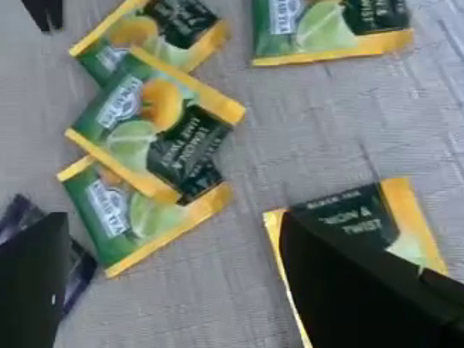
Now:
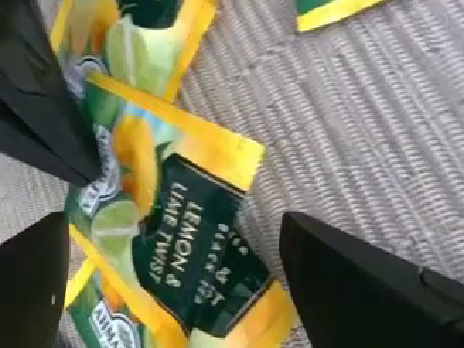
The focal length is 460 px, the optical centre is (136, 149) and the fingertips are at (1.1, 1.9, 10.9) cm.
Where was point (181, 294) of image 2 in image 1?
[181, 173]
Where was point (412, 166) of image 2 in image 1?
[300, 128]
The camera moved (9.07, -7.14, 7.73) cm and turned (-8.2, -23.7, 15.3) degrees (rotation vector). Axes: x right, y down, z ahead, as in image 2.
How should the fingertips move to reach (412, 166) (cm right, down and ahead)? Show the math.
In image 1: (300, 128)
Lens distortion: small
Corrected for the turn = (300, 128) rotated by (8.2, 23.7, -15.3) degrees = (549, -43)
Disparity in y = -43 − 166 = -209 px
Pixels from centre = -43 − 149 = -192 px
Depth = (focal length × move down − pixels from centre × move ahead) ÷ disparity = (460 × (-7.14) − (-192) × 7.73) ÷ (-209) = (-3284.4 − (-1484.16)) ÷ (-209) = -1800.24 ÷ (-209) = 8.6 cm
Right of the camera = (x − centre x) × depth ÷ focal length = (412 − 136) × 8.6 ÷ 460 = 5.2 cm
Down from the camera = (y − centre y) × depth ÷ focal length = (166 − 149) × 8.6 ÷ 460 = 0.3 cm
Offset = (right, down, depth) − fingertips = (5.2, 0.3, 8.6) − (1.1, 1.9, 10.9) = (4.1, -1.6, -2.3) cm
Would the fingertips close on that exact spot? no
